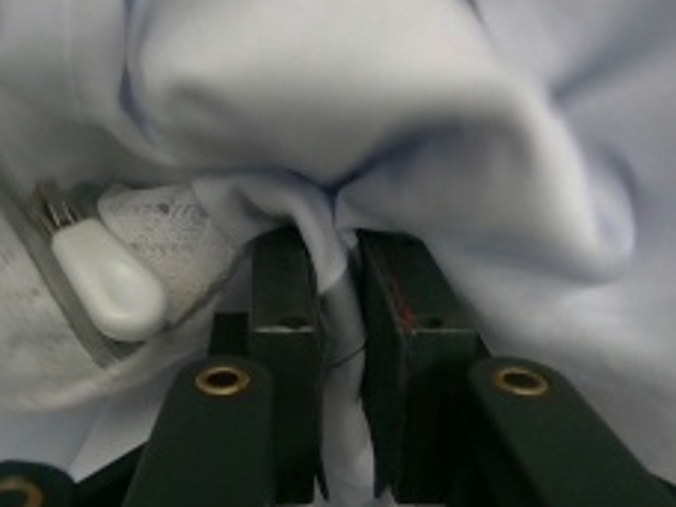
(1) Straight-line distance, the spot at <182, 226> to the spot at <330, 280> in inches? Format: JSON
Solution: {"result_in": 1.1}
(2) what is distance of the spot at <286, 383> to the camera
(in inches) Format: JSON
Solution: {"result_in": 3.0}
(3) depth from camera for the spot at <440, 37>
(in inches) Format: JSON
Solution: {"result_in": 3.4}
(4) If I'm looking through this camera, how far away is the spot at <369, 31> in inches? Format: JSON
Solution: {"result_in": 3.3}
